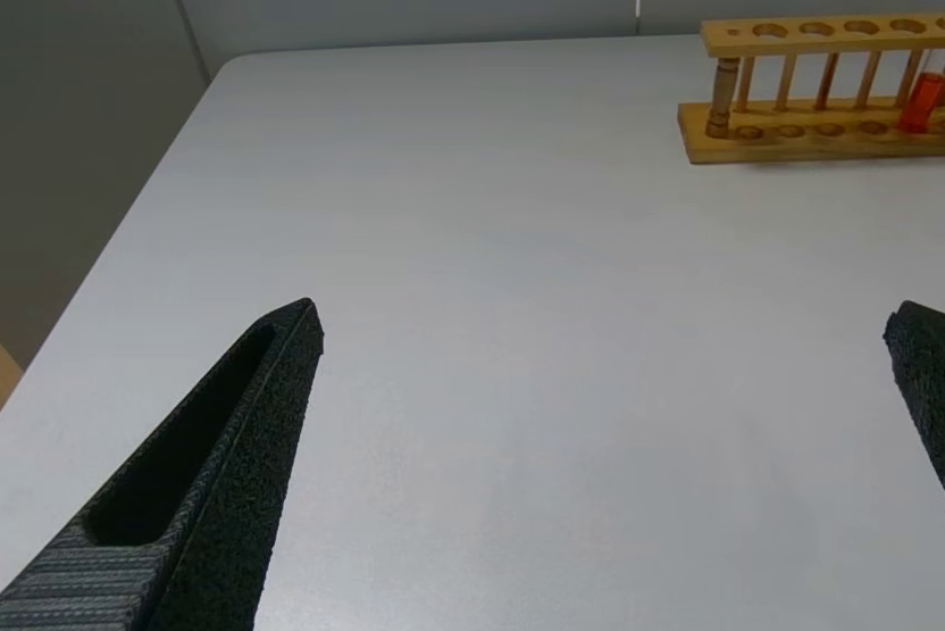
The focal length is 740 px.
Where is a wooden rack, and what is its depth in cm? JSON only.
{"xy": [827, 125], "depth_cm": 52.1}
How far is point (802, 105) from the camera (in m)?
0.537
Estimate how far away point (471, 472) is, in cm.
34.2
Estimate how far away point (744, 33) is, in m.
0.457
